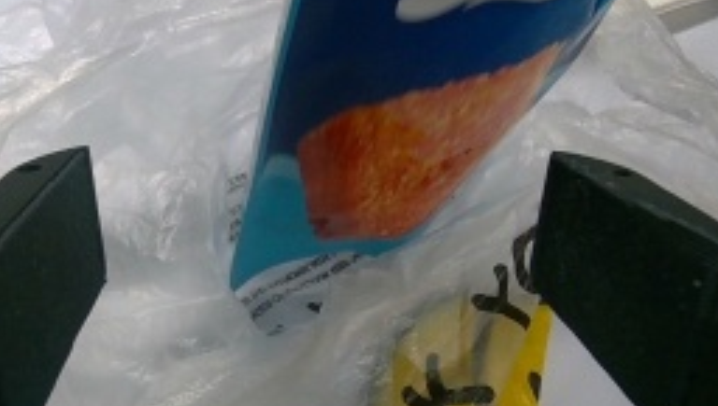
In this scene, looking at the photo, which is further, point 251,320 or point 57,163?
point 251,320

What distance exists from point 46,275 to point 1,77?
18.3 cm

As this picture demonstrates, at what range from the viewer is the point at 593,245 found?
9.6 cm

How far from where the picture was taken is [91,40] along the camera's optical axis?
0.236m

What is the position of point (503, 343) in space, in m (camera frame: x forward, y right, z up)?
(0.235, 0.052, -0.052)

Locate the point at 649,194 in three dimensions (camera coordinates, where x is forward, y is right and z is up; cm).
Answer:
(9.1, 4.0, 0.1)

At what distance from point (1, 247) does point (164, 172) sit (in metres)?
0.168

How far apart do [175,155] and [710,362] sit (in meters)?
0.199

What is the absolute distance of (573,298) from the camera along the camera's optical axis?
101mm

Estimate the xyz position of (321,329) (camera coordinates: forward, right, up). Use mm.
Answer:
(232, -15, -48)

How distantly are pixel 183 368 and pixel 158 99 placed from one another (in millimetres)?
106

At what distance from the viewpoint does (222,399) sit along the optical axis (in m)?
0.204

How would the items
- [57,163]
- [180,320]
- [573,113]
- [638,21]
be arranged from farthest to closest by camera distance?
[638,21] > [573,113] > [180,320] > [57,163]

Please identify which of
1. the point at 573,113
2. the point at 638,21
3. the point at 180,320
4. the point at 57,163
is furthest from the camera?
the point at 638,21

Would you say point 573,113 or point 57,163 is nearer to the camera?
point 57,163

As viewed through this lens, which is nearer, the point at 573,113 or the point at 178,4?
the point at 178,4

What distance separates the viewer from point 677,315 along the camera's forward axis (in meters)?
0.081

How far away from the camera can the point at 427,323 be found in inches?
9.35

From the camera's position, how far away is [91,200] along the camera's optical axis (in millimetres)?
100

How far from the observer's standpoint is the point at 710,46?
1.602 ft

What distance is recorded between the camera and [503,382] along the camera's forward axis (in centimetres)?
22.6

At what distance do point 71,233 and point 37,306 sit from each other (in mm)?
15

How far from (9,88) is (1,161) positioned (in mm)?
32
